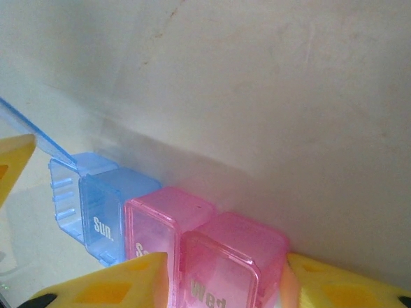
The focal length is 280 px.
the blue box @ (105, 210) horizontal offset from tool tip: left by 1.8 inches
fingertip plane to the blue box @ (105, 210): 0.7 inches
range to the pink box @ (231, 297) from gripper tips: 0.7 inches
